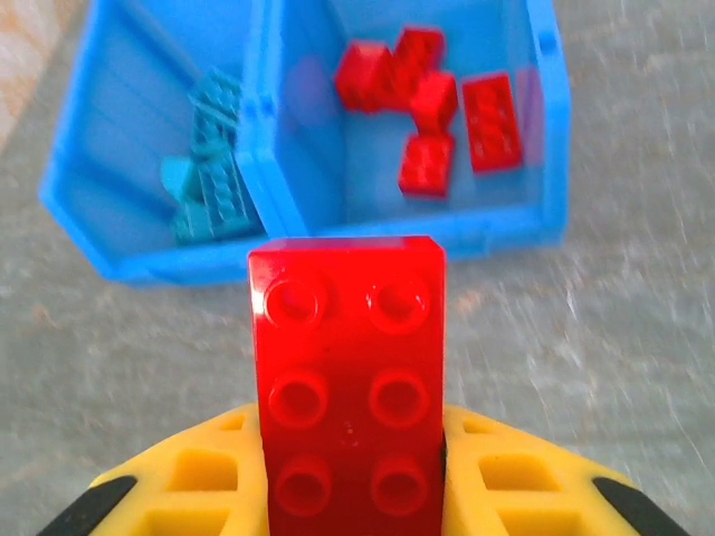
Edge to edge, the glossy red brick at (428, 153) spans 33mm.
Out of the red lego at (349, 309) and the blue bin at (318, 166), closest to the camera is the red lego.
